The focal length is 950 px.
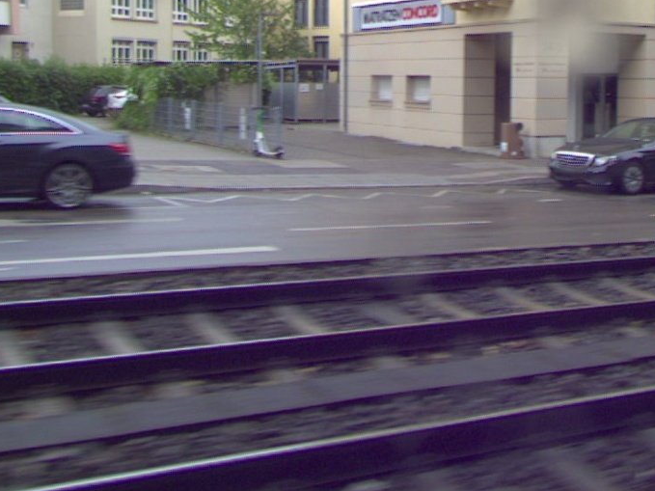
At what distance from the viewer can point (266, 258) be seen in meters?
10.5

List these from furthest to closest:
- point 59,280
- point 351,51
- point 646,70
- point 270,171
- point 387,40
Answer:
1. point 351,51
2. point 387,40
3. point 646,70
4. point 270,171
5. point 59,280

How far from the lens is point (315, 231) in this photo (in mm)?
12674

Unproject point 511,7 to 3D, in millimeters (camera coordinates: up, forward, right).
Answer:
(5810, 23437, 4692)

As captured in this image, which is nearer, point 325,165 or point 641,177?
point 641,177

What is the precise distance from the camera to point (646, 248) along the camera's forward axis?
33.5 feet

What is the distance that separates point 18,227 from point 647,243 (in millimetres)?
8202

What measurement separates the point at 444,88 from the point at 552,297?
18.7 metres

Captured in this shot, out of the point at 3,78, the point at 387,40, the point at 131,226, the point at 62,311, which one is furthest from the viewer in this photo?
the point at 3,78

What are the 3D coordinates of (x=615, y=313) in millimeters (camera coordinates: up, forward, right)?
(-586, 8490, 2584)

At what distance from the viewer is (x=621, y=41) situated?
25.0 metres

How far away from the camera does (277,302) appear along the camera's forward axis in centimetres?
833

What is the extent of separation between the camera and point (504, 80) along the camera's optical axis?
27148 millimetres

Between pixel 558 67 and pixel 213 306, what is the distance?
1749cm

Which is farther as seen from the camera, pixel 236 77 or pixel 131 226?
pixel 236 77

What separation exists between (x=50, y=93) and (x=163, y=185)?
3017 cm

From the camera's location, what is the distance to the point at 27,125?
1324 centimetres

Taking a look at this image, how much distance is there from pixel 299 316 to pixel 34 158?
22.2 feet

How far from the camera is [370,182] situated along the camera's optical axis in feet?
60.3

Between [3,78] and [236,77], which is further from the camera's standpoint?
[3,78]

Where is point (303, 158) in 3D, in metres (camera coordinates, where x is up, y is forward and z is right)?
(1.93, 21.91, -0.55)

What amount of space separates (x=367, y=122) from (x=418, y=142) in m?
4.10

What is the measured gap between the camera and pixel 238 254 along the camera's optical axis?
10917 millimetres
